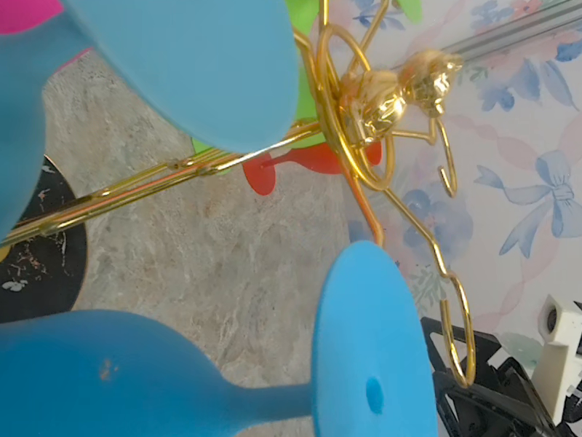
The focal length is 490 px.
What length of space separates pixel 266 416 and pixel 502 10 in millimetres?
847

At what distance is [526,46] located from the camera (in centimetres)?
83.4

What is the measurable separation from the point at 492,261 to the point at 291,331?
1.268 ft

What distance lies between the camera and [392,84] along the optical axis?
7.41 inches

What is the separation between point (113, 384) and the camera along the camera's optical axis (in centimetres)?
15.7

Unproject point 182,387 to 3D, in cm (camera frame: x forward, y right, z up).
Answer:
(15.8, -3.2, -4.8)

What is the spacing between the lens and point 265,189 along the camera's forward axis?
2.221 feet

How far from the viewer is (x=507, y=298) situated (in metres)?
0.796

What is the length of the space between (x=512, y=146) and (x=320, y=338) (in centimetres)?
83.1

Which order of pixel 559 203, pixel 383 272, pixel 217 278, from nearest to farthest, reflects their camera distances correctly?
1. pixel 383 272
2. pixel 217 278
3. pixel 559 203

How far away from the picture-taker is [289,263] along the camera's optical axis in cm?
69.4

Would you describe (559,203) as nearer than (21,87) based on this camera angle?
No

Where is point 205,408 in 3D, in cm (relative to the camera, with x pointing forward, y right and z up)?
(15.3, -2.4, -5.3)

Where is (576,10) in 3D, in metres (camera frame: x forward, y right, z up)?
(0.775, 0.494, 0.334)

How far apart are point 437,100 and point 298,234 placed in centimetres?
55.2

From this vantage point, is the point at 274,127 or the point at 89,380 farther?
the point at 89,380

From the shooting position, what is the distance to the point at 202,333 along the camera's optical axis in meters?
0.524

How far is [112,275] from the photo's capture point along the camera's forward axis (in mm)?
447

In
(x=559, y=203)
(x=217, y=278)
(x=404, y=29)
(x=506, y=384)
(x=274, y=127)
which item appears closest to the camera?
(x=274, y=127)

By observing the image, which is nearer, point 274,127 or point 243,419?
point 274,127

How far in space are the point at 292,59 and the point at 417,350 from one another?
9.5 centimetres

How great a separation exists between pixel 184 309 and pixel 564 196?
2.068ft

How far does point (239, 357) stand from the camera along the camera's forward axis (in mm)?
565
